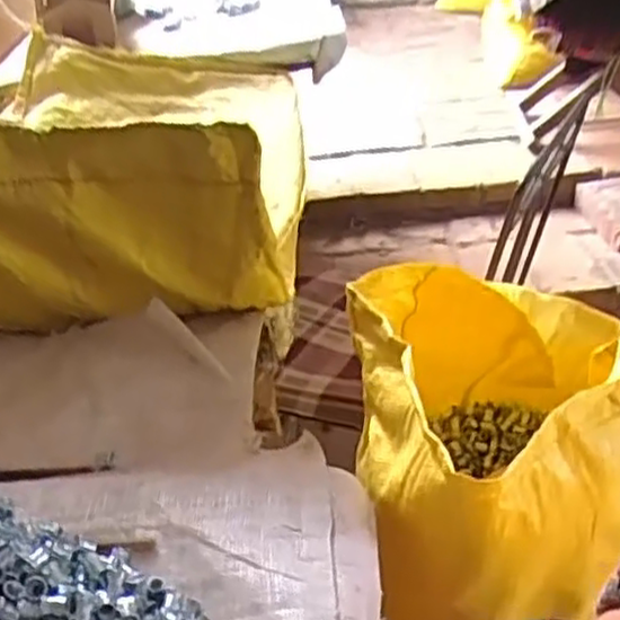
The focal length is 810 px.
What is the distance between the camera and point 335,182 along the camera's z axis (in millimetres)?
1665

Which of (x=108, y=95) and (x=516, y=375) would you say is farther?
(x=108, y=95)

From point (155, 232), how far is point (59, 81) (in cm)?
50.9

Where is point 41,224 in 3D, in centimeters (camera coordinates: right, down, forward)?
(-19.0, -6.0, 57.2)

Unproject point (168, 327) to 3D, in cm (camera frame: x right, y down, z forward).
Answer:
(-10.7, 1.4, 60.6)

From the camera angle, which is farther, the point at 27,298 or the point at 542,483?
the point at 27,298

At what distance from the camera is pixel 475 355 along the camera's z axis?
2.535 feet

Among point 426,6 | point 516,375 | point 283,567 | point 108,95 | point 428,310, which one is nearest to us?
point 283,567

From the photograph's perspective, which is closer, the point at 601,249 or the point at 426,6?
the point at 601,249

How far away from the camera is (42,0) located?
1.119m

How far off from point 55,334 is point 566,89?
1.644 m

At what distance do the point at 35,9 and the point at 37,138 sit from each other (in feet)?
2.083

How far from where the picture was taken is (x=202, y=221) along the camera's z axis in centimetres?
56.8

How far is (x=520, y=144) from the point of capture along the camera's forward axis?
1936 millimetres

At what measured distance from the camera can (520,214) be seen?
848 millimetres

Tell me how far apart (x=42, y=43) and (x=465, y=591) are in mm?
814

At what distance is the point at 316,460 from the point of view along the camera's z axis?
505 millimetres

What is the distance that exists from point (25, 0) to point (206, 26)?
24.7 centimetres

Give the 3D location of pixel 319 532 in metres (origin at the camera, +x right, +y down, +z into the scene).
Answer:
(0.006, 0.127, 0.451)

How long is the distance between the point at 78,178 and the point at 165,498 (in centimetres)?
22.8

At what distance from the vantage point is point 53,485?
492 millimetres

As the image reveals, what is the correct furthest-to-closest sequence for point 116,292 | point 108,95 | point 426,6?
1. point 426,6
2. point 108,95
3. point 116,292

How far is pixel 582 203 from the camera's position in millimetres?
1756
